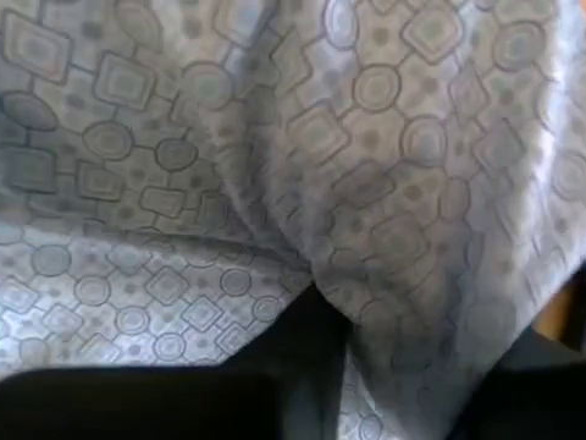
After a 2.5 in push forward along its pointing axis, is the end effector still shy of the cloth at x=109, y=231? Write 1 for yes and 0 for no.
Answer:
0
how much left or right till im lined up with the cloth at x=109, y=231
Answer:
3.4 in left.
